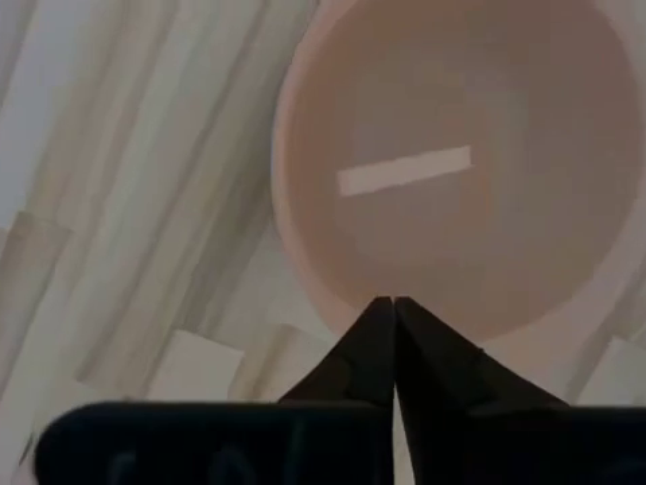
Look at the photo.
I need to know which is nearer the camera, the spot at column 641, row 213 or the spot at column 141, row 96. the spot at column 641, row 213
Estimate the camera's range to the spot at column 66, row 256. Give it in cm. about 23.9 cm
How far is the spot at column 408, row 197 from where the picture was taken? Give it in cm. about 22.7 cm
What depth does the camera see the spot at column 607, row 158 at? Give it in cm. about 18.9 cm
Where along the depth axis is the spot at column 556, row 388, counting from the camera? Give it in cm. about 29.1 cm
